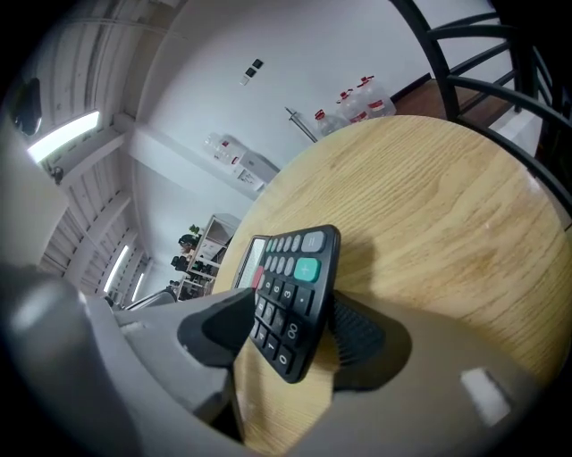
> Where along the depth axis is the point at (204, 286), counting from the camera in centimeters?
341.2 cm
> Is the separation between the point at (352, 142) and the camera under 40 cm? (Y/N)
Y
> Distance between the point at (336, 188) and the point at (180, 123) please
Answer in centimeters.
214.5 cm
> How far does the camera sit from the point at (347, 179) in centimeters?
15.6 cm
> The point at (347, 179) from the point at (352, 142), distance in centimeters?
8.2 cm
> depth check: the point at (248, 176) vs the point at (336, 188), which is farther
The point at (248, 176)
